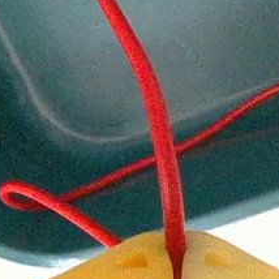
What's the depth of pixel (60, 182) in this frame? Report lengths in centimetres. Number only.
21.1
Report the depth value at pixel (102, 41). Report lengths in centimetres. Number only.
20.5
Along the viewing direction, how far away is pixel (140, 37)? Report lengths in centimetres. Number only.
20.0
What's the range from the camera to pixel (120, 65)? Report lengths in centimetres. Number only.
20.6
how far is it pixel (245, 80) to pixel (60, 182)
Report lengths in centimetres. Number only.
8.4
